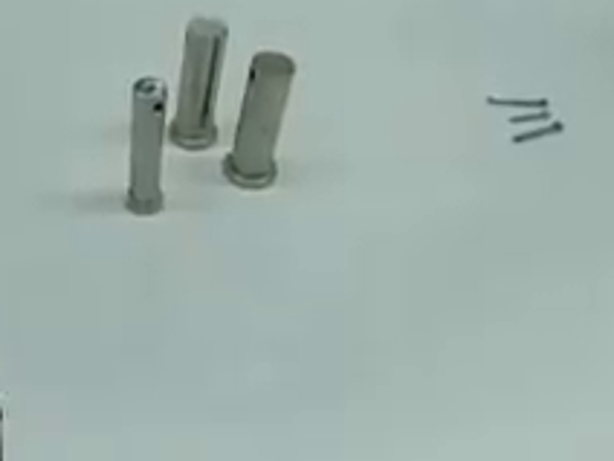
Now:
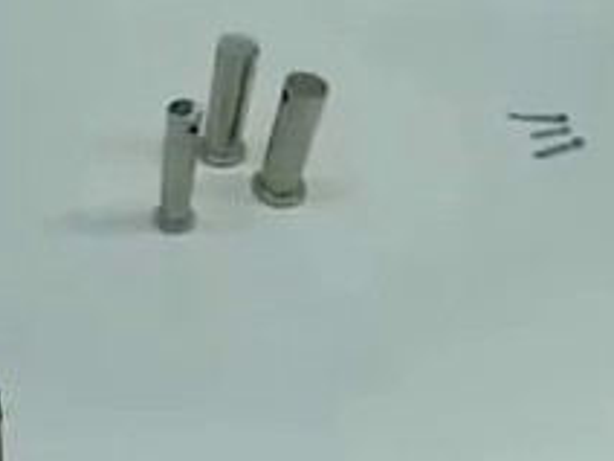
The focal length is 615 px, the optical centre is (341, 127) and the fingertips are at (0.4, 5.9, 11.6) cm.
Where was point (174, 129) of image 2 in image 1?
[140, 108]
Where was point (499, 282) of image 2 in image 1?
[475, 266]
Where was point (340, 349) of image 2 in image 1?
[310, 330]
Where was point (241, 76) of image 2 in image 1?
[211, 58]
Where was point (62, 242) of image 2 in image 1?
[36, 225]
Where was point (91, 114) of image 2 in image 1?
[70, 103]
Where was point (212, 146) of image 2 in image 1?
[183, 128]
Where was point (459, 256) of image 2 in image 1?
[434, 239]
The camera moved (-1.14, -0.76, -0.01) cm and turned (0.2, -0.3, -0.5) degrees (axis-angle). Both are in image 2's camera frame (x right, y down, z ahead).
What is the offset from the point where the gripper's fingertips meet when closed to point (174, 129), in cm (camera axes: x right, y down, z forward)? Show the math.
Match in image 1: (140, 108)
Lens distortion: too large to triangulate
Depth by eye ~ 23.4 cm
Right of the camera = (x - centre x) * depth / focal length = (174 - 341) * 23.4 / 615 = -6.4 cm
Down from the camera = (y - centre y) * depth / focal length = (129 - 127) * 23.4 / 615 = 0.1 cm
Offset = (right, down, depth) - fingertips = (-6.4, 0.1, 23.4) - (0.4, 5.9, 11.6) = (-6.8, -5.8, 11.8) cm
If I closed now, would that point be between the fingertips? no
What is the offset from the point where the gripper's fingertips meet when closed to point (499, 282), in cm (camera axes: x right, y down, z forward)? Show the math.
Match in image 1: (475, 266)
Lens distortion: too large to triangulate
Depth by eye ~ 28.9 cm
Right of the camera ~ 7.8 cm
Down from the camera ~ 7.6 cm
Offset = (right, down, depth) - fingertips = (7.8, 7.6, 28.9) - (0.4, 5.9, 11.6) = (7.4, 1.7, 17.3) cm
If I closed now, would that point be between the fingertips? no
